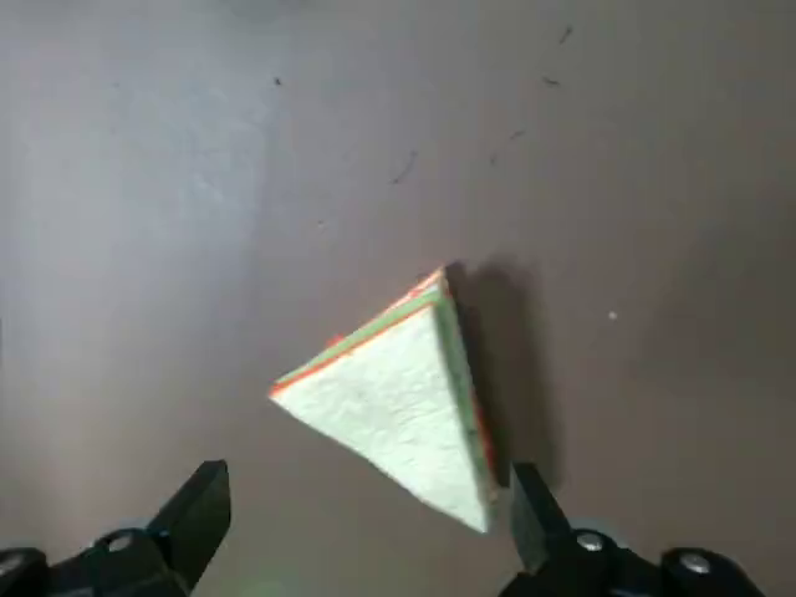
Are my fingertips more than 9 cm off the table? yep
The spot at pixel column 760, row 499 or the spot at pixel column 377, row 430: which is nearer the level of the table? spot at pixel column 760, row 499
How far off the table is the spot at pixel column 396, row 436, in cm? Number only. 4.8
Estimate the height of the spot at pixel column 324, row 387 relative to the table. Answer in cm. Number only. 5.1
